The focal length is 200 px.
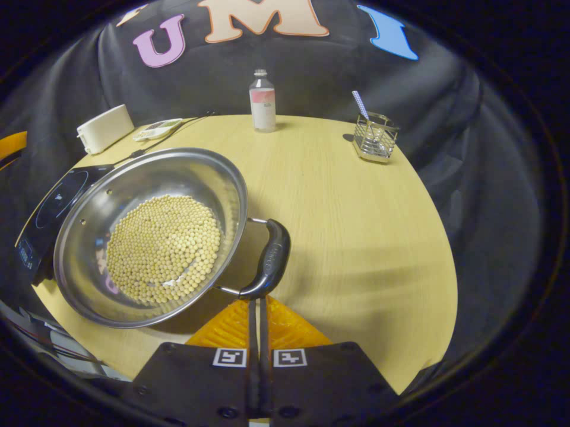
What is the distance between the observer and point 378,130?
34.2cm

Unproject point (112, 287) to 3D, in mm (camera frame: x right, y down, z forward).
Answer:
(-214, 108, 150)

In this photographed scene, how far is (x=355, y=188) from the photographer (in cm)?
31.9

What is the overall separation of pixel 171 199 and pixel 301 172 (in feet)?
0.75

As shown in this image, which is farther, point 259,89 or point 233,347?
point 259,89

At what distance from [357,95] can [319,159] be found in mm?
221

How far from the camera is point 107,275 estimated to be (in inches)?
6.32

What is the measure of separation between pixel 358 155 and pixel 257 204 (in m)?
0.27

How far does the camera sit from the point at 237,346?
72 mm

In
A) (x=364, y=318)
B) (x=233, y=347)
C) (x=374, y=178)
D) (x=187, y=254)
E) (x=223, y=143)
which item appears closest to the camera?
(x=233, y=347)

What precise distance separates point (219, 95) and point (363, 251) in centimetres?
67.8

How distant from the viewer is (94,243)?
17.1 cm

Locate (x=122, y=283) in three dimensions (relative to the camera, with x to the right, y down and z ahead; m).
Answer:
(-0.203, 0.101, 0.161)

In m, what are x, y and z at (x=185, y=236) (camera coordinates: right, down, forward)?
(-0.127, 0.033, 0.221)

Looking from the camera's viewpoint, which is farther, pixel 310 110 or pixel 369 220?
pixel 310 110

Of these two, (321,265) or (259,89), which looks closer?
(321,265)

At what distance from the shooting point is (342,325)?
0.17m

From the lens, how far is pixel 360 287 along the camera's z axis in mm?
199

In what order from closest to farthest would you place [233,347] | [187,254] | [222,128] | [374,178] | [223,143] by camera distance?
[233,347]
[187,254]
[374,178]
[223,143]
[222,128]

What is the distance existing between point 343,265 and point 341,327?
0.08 metres

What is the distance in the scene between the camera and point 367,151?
0.37 meters

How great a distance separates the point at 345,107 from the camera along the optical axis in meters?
0.52

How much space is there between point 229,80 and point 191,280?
659mm
